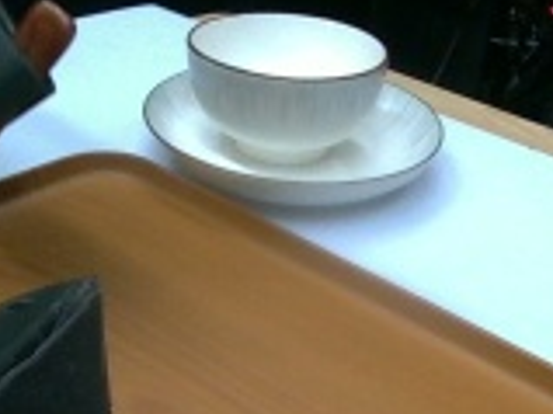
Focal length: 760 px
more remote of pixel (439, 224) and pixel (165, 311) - Pixel (439, 224)
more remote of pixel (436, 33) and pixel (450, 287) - Pixel (436, 33)
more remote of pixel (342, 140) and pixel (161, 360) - Pixel (342, 140)
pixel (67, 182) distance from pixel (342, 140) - 154 mm
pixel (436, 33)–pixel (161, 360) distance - 1499 mm
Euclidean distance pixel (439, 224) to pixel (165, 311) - 169 mm
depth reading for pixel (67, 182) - 428 mm
